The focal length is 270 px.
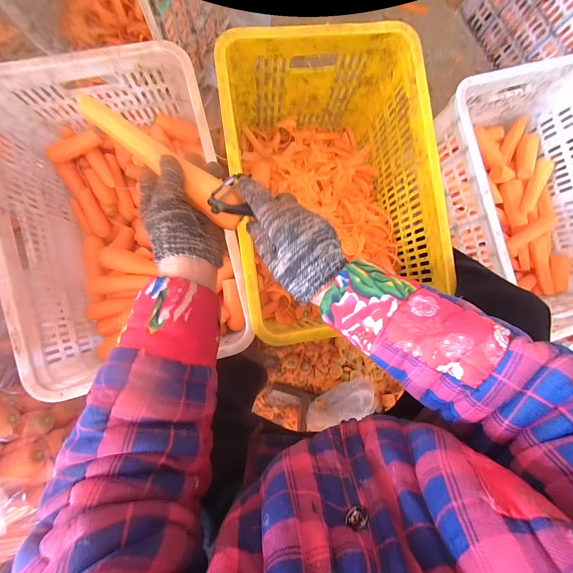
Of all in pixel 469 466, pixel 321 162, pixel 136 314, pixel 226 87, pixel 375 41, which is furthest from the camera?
pixel 321 162

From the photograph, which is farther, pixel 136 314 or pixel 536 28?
pixel 536 28

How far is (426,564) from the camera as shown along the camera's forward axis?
15.0 cm

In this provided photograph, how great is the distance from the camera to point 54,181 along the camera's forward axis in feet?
1.879

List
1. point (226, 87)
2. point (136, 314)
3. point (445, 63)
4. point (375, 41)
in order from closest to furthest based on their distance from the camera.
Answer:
1. point (136, 314)
2. point (226, 87)
3. point (375, 41)
4. point (445, 63)

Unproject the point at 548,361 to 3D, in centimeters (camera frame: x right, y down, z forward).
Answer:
(19.4, 5.6, 19.9)

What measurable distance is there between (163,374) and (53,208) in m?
0.549

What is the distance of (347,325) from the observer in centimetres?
25.6

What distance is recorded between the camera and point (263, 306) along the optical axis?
0.580 m

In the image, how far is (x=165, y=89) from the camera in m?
0.516

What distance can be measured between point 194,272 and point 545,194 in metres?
0.898

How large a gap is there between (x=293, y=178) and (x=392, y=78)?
27.7 cm

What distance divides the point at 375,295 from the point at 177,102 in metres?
0.575

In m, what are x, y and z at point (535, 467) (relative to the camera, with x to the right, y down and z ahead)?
(0.160, 0.117, 0.173)

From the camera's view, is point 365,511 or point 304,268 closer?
point 365,511

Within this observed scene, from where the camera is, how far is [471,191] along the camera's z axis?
549mm

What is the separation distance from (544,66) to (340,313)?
69.9cm

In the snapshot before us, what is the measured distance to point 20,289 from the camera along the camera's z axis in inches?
16.77

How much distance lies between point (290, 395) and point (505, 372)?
570mm

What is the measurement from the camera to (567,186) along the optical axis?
26.11 inches

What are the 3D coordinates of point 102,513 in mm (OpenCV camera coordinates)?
(-121, 149, 176)

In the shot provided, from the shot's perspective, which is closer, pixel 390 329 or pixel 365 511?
pixel 365 511

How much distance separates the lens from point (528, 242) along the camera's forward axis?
691 mm
